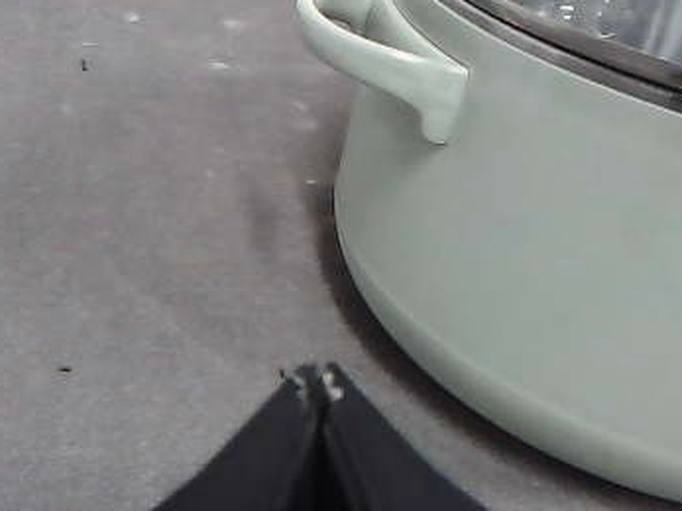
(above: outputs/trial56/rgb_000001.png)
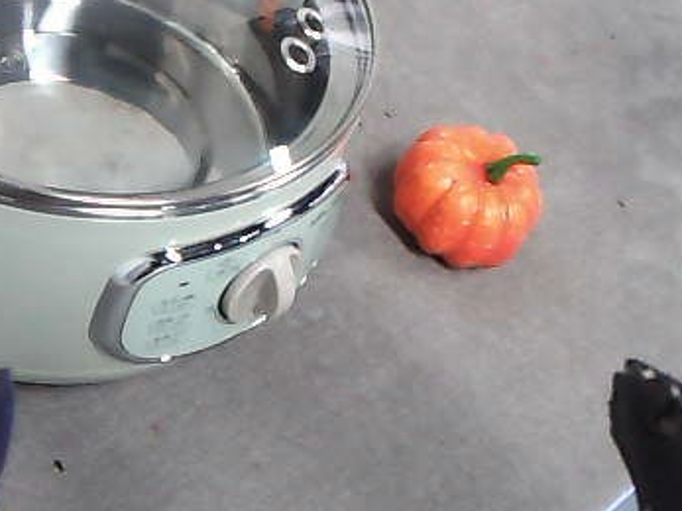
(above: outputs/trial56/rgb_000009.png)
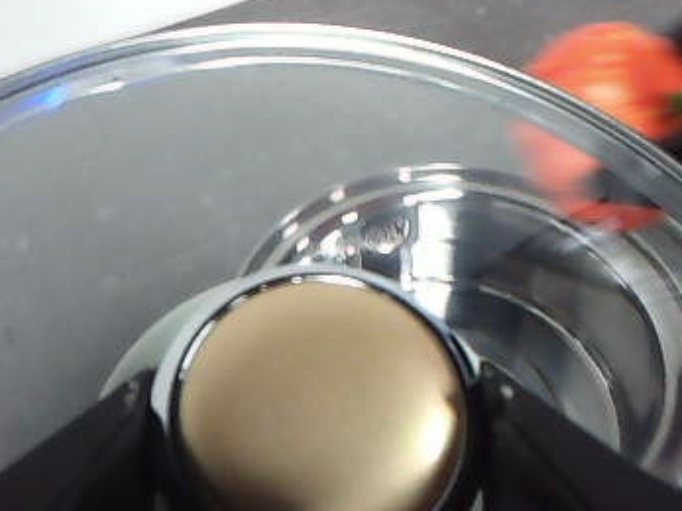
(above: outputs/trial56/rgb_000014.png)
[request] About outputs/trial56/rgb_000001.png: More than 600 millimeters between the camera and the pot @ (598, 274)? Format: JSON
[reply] {"result": false}
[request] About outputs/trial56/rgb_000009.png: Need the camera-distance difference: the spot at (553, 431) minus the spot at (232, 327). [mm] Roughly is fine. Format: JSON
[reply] {"result_mm": 100}
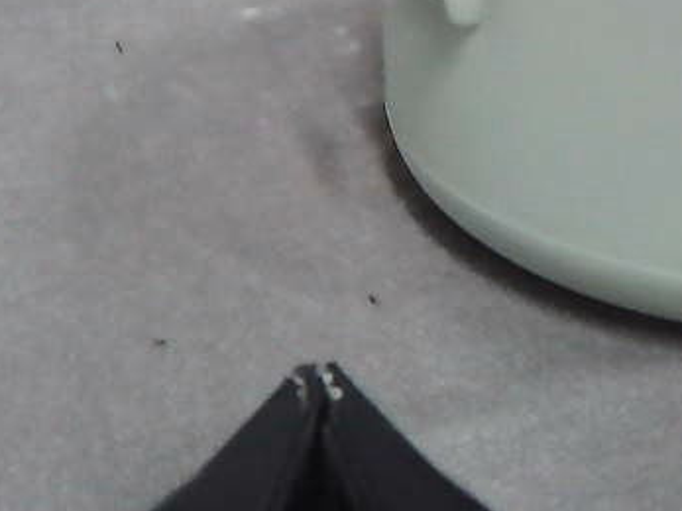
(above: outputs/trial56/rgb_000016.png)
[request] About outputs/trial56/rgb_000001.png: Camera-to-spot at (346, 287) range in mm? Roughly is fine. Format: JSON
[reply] {"result_mm": 363}
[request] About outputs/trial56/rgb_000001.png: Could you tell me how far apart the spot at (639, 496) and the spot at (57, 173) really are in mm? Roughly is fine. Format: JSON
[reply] {"result_mm": 270}
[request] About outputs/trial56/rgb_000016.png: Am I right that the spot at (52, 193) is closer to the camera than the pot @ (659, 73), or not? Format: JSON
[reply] {"result": false}
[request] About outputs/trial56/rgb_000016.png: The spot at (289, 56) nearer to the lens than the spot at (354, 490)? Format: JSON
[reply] {"result": false}
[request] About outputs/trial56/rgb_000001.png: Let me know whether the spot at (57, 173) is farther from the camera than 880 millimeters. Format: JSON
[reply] {"result": false}
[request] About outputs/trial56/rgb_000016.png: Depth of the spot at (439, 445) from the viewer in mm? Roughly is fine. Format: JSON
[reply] {"result_mm": 256}
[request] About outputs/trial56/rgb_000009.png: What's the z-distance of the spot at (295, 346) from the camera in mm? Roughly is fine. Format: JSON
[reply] {"result_mm": 446}
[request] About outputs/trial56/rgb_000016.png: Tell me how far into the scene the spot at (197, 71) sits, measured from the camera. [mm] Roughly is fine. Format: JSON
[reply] {"result_mm": 455}
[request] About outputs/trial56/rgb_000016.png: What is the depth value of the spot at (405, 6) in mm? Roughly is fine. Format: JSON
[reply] {"result_mm": 270}
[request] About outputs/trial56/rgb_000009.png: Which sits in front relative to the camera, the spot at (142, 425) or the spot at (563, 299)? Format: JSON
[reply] {"result": "spot at (142, 425)"}
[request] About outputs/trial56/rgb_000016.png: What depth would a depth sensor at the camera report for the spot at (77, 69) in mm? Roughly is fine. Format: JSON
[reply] {"result_mm": 468}
